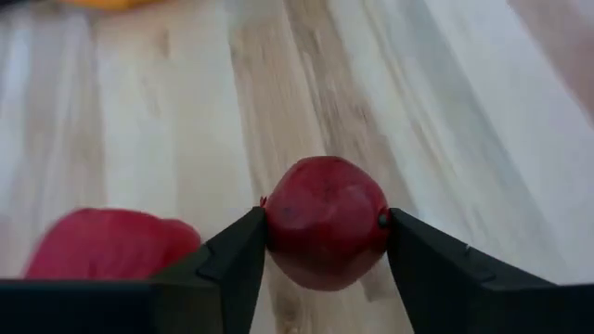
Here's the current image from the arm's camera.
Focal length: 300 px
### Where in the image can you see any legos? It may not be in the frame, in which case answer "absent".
absent

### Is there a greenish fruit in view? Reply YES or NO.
NO.

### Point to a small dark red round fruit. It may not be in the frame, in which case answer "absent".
<325, 223>

